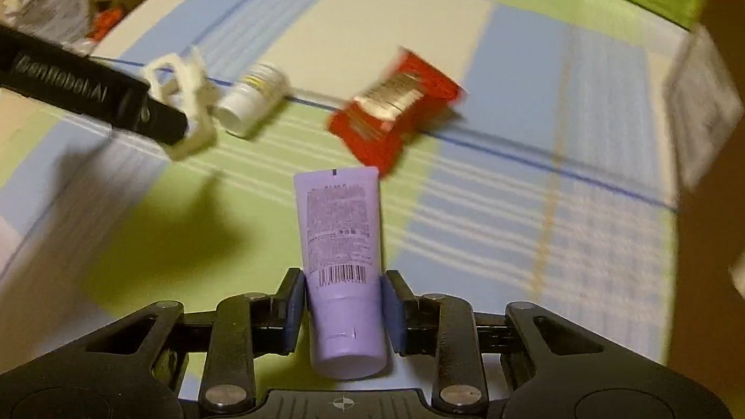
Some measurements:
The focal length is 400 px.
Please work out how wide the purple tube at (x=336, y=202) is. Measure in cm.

about 2.5cm

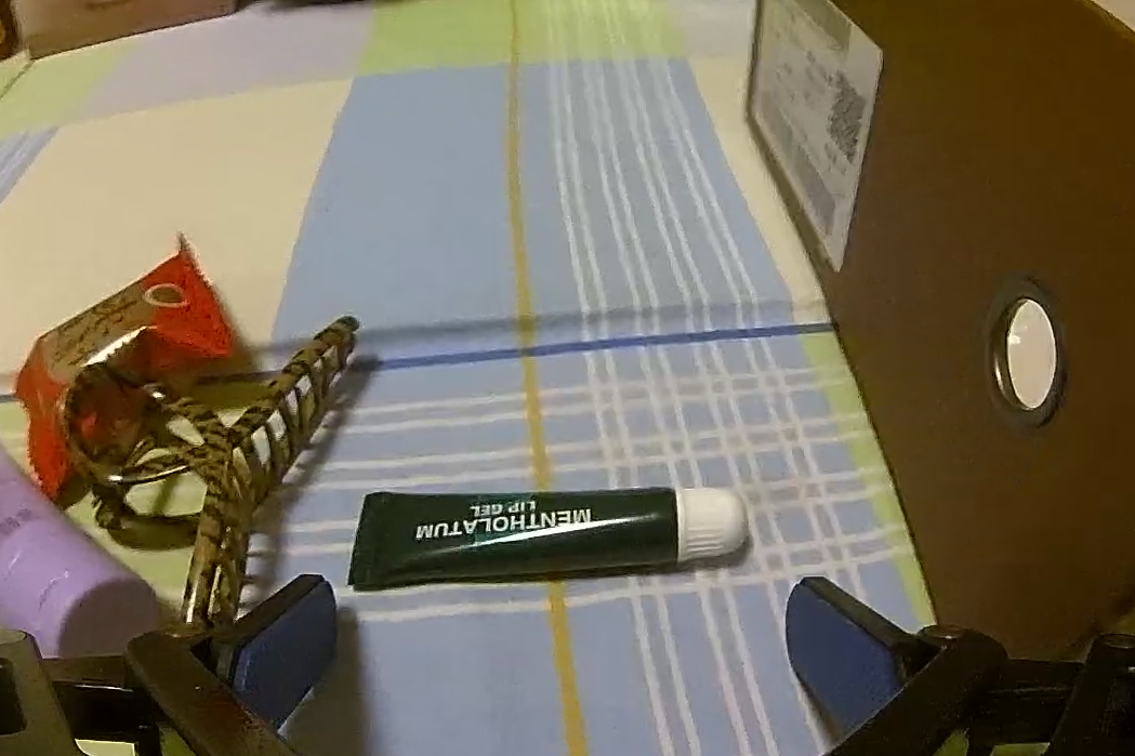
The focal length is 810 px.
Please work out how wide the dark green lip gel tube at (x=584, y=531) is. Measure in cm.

about 1.7cm

